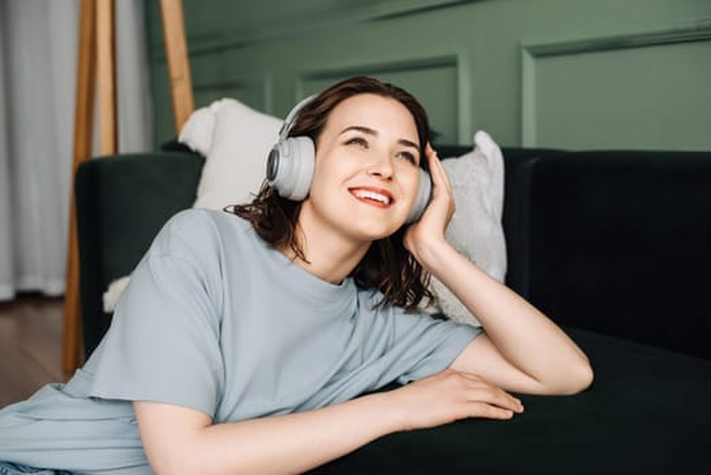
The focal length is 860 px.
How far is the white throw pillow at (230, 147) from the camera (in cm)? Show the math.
Edges: (223, 98), (223, 208)
Actual size: about 28.7 cm
Apparent size = 208 - 98 = 110 px
Depth = focal length * actual size / apparent size = 860 * 28.7 / 110 = 224.4 cm
